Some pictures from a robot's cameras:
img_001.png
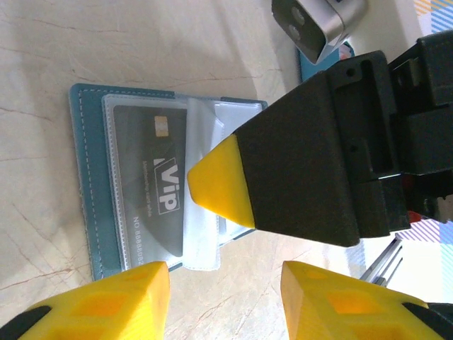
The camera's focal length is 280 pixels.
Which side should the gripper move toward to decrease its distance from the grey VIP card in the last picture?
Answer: left
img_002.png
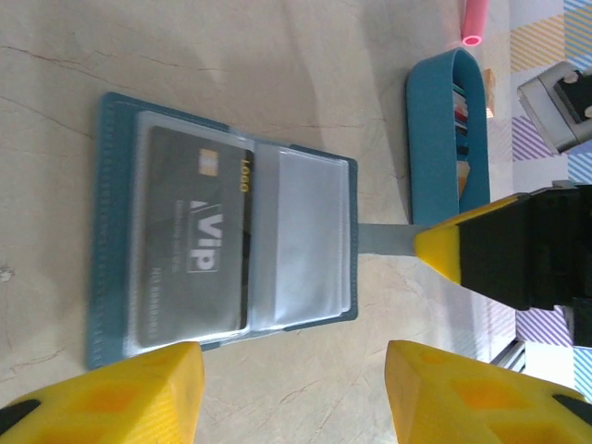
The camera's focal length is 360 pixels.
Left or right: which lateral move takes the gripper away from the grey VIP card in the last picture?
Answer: right
